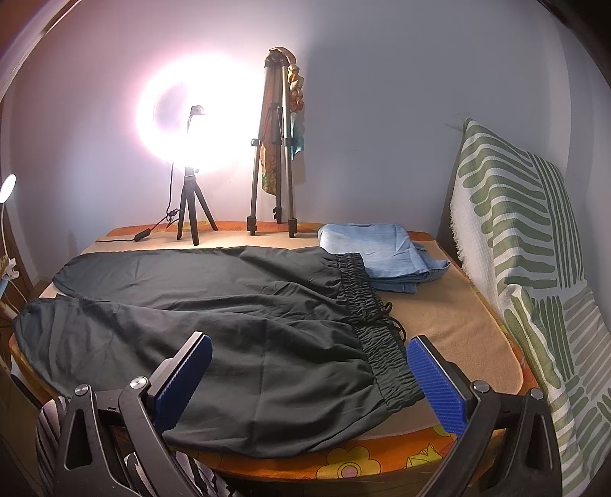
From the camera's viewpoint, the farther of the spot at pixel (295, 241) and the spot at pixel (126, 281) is the spot at pixel (295, 241).
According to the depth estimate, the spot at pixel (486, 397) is 5.3 cm from the camera.
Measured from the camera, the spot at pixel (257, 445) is 18.7 cm away.
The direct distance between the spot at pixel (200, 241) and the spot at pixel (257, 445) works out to 50.9 cm.
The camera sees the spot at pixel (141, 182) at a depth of 63.7 cm.
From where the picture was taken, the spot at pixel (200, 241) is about 57.2 cm away.
